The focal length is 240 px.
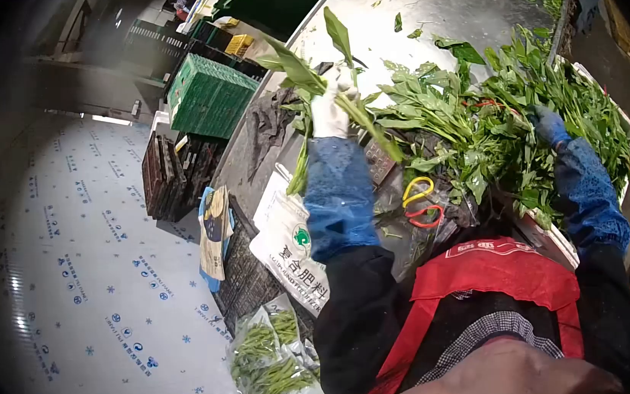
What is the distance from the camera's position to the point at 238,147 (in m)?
1.25

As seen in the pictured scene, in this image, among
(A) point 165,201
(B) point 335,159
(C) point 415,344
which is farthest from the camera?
(A) point 165,201

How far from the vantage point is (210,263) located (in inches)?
50.55

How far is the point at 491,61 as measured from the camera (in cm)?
49.1

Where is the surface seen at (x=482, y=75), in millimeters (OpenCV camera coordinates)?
(518, -385, 519)

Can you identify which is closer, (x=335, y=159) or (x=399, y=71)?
(x=335, y=159)

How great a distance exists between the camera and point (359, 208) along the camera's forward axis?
1.308 ft

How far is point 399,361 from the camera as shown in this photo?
0.591 ft

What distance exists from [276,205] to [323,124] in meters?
0.65

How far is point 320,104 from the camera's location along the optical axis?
417mm

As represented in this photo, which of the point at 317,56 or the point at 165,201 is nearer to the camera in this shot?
the point at 317,56

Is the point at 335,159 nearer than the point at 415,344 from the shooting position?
No

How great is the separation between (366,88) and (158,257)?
65.18 inches

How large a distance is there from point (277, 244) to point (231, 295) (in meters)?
0.49

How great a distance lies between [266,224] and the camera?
1.04m

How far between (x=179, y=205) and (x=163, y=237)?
0.955ft

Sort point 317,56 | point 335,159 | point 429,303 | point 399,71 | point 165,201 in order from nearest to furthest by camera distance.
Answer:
1. point 429,303
2. point 335,159
3. point 399,71
4. point 317,56
5. point 165,201

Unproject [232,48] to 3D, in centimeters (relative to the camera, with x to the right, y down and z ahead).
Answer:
(-129.8, -235.5, 299.2)

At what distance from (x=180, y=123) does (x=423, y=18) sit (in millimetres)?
1412

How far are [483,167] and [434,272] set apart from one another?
0.39 m

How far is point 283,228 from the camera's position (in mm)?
981

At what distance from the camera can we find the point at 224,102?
1.35 metres

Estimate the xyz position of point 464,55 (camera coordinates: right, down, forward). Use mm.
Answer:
(485, -472, 549)
